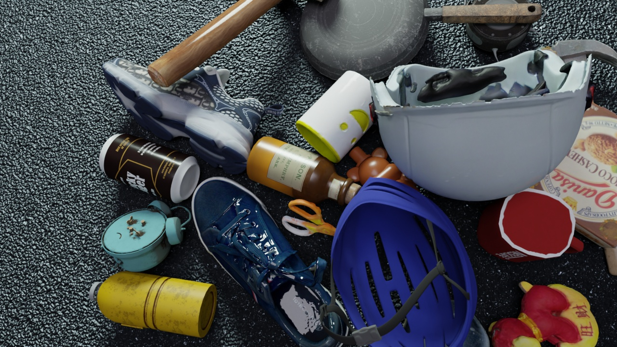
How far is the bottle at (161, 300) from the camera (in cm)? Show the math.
Opposite edges: (89, 292), (215, 312)
True size parallel to the image plane ≈ 17.2 cm
Size in the image = √((215 − 89)² + (312 − 292)²) = 128 px
Focal length ≈ 440 px
Distance from the camera = focal length × true size / size in the image = 440 × 17.2 / 128 = 59.1 cm
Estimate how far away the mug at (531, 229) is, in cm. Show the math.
Opposite edges: (478, 224), (575, 224)
True size parallel to the image plane ≈ 12.3 cm
Size in the image = 575 − 478 = 97 px
Distance from the camera = focal length × true size / size in the image = 440 × 12.3 / 97 = 55.8 cm
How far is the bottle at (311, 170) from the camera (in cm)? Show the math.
Opposite edges: (249, 153), (355, 195)
True size parallel to the image plane ≈ 15.7 cm
Size in the image = √((355 − 249)² + (195 − 153)²) = 114 px
Distance from the camera = focal length × true size / size in the image = 440 × 15.7 / 114 = 60.6 cm
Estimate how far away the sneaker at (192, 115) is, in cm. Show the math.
Opposite edges: (103, 64), (253, 141)
True size parallel to the image plane ≈ 25.3 cm
Size in the image = √((253 − 103)² + (141 − 64)²) = 169 px
Distance from the camera = focal length × true size / size in the image = 440 × 25.3 / 169 = 65.9 cm
